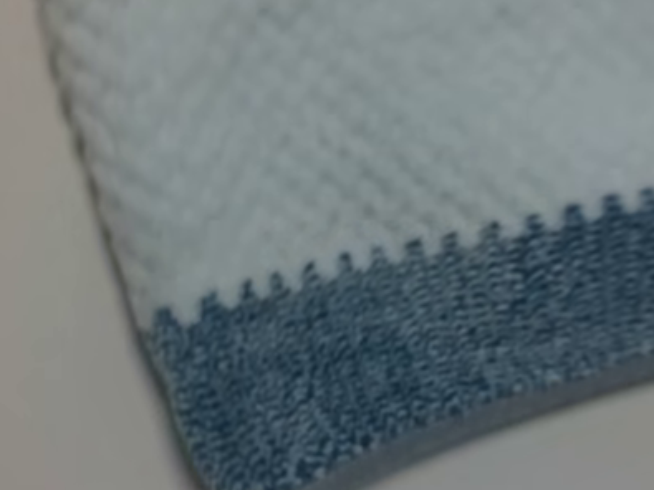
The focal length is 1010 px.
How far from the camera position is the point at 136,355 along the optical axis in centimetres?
23.4

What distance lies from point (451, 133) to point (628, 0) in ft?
0.157

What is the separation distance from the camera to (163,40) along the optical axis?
0.201 m

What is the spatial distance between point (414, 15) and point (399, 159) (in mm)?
29

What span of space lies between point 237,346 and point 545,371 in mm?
70

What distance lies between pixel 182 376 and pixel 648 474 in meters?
0.128

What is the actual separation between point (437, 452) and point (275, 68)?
104 mm

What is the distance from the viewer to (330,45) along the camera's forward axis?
20.7cm

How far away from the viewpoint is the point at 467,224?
218mm

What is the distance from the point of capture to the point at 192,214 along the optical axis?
209 millimetres

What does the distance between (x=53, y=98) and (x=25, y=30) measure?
0.049 feet

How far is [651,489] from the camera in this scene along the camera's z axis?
26.1 cm

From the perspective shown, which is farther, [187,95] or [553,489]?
[553,489]

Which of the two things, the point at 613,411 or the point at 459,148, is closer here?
the point at 459,148

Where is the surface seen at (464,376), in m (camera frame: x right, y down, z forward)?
(0.031, 0.030, 0.225)

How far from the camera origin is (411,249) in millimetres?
218

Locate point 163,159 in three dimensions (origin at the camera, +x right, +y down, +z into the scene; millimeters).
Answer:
(-33, -17, 207)

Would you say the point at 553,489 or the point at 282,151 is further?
the point at 553,489

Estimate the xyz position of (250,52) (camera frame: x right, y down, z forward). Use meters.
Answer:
(-0.015, -0.039, 0.206)

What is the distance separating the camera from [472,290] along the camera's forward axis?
22.1 centimetres

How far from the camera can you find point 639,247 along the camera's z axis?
0.735 ft
